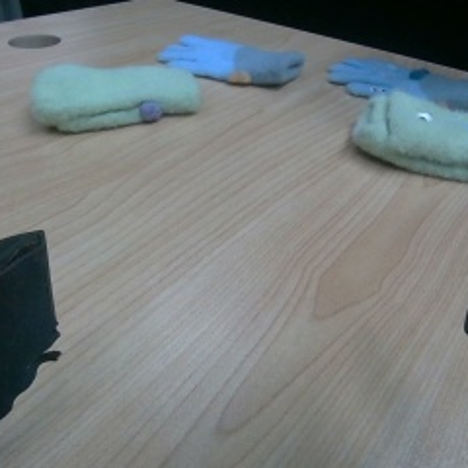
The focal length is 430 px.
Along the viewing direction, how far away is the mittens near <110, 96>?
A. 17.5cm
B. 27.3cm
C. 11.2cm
B

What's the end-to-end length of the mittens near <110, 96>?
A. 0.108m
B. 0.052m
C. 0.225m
A

